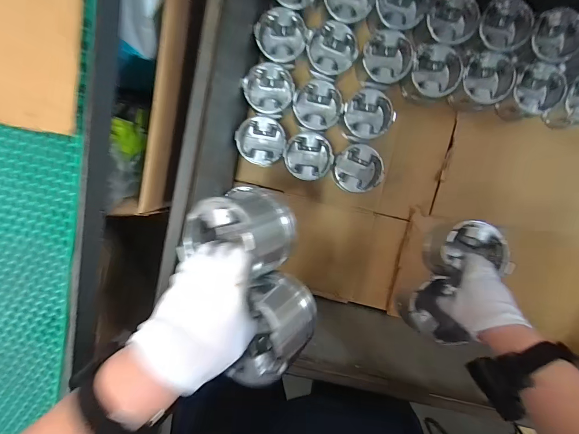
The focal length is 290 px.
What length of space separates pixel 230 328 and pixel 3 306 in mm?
308

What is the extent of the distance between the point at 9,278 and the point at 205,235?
0.237 meters

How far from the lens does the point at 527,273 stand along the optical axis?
936mm

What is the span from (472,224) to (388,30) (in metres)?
0.423

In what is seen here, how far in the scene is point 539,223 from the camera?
2.946ft

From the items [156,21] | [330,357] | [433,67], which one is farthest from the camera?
[433,67]

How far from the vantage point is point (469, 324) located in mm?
393

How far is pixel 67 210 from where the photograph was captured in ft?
1.073

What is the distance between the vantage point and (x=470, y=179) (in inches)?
36.86

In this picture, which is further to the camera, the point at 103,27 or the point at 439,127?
the point at 439,127

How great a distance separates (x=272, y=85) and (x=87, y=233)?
479 mm

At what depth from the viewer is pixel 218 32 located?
1.350 feet

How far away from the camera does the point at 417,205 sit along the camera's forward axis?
0.717m

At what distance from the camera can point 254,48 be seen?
1.968 feet

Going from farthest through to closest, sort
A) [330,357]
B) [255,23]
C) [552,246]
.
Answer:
[552,246] → [255,23] → [330,357]

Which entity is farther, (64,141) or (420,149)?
(420,149)

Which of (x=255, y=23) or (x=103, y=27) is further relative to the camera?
(x=255, y=23)

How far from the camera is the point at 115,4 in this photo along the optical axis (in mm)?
325

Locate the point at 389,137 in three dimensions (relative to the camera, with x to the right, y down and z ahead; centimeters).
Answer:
(24.7, -19.6, 72.2)

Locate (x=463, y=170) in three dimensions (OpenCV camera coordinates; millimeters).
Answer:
(564, -150, 946)

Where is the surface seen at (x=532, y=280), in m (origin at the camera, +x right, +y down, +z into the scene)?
(0.771, 0.202, 0.928)

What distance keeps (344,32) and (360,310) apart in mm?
636

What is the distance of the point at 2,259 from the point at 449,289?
0.601m
